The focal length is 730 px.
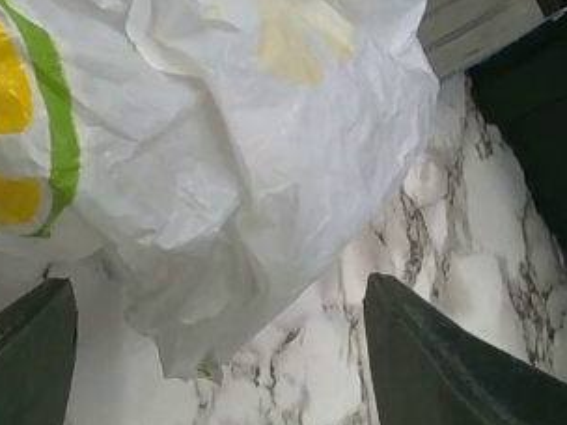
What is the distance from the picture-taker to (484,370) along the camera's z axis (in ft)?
0.315

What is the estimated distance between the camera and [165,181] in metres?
0.103

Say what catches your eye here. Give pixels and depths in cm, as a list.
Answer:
- bag (112,27): 9.5 cm

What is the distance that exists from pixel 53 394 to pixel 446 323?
0.070 metres

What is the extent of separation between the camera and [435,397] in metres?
0.098

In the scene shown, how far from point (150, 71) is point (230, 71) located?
13 millimetres

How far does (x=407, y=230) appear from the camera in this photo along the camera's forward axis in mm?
327

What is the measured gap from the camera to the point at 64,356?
0.138 metres

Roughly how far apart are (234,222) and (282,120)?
0.058 ft

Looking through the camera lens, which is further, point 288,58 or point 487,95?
point 487,95

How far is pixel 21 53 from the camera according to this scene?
0.286ft

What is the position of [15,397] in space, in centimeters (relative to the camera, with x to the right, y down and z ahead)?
(-4.1, 2.8, 11.0)

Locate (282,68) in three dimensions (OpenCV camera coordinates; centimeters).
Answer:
(0.0, -2.3, 11.5)

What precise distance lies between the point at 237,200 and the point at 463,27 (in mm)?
235

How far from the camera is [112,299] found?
0.826 ft

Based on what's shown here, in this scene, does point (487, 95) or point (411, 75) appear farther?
point (487, 95)

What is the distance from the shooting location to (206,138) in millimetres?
106

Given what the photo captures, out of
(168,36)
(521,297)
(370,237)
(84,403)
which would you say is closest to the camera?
(168,36)
